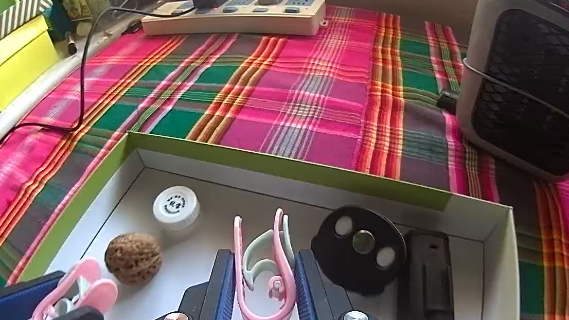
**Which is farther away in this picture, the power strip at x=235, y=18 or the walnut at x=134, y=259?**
The power strip

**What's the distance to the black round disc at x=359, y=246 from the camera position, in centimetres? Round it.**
14 centimetres

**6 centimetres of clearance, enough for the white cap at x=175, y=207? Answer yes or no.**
Yes

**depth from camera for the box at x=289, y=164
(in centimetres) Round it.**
17 centimetres

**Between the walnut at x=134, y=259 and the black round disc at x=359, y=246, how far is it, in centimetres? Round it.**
11 centimetres

